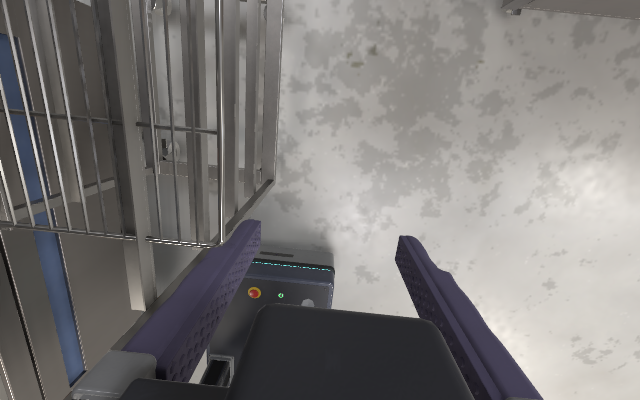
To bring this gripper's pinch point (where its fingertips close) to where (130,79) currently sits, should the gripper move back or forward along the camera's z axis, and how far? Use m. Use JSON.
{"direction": "forward", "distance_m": 0.114}

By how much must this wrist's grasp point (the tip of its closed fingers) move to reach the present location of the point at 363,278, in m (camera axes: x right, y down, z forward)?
(0.196, 0.339, 1.129)

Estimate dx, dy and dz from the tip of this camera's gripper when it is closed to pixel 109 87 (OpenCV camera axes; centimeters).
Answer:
(-22.2, -14.0, 12.1)

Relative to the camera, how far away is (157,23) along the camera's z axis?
3.311 ft

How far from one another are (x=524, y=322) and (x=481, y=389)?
1657mm

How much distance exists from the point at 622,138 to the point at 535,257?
0.55m

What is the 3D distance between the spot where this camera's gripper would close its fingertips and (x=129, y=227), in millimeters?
289

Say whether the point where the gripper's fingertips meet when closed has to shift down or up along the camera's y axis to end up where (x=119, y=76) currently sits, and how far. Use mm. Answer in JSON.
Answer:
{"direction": "up", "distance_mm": 142}

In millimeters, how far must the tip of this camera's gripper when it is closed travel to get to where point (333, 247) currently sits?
1104

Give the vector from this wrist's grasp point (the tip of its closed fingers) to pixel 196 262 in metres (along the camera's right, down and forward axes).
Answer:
(-0.206, 0.078, 0.289)

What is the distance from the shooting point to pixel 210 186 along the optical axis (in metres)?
1.19

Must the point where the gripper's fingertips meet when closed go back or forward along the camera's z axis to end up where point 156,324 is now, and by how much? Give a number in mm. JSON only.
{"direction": "back", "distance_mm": 85}

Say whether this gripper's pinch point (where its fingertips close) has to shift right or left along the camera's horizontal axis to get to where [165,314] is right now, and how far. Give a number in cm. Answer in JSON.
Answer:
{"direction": "left", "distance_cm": 5.2}

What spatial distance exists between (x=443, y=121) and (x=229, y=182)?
33.12 inches

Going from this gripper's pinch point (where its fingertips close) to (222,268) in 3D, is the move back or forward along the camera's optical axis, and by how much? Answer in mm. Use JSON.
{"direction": "back", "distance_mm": 54}

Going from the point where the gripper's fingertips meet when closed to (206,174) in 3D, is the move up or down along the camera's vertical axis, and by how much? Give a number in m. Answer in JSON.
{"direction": "up", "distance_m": 0.068}

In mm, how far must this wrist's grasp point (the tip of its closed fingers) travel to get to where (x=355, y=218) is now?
1052

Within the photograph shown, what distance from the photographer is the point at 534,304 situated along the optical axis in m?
1.30

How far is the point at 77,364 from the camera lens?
103.6 centimetres

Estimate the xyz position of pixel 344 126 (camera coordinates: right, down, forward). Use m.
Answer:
(0.096, -0.287, 1.093)
